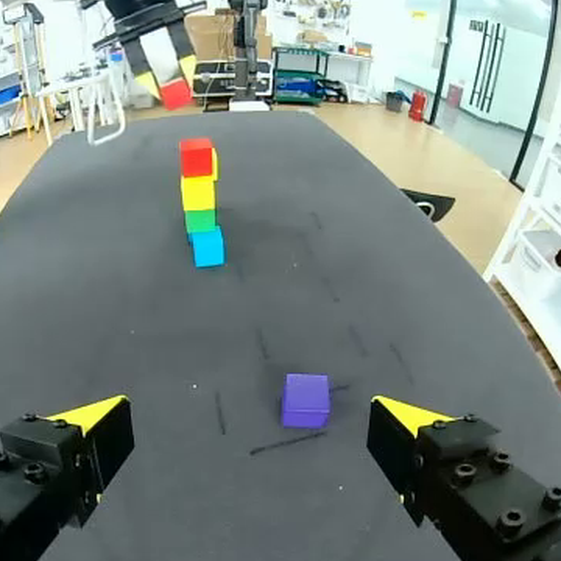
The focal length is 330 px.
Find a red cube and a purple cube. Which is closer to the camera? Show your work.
Red cube: at (195, 150), depth ~ 28.2 cm
Purple cube: at (306, 391), depth ~ 21.2 cm
Depths: 21.2 < 28.2
Closer to the camera: purple cube
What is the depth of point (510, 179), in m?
2.50
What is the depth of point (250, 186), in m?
0.47
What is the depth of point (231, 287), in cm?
32.2
